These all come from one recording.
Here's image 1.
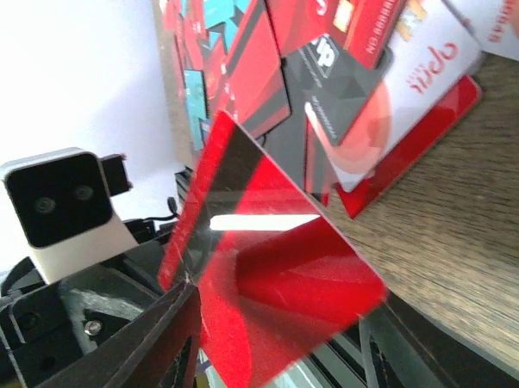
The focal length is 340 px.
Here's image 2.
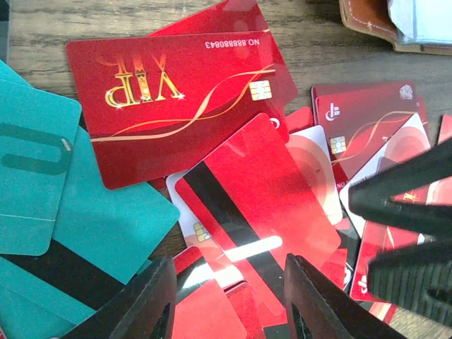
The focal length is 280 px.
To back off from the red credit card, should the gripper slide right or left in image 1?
Left.
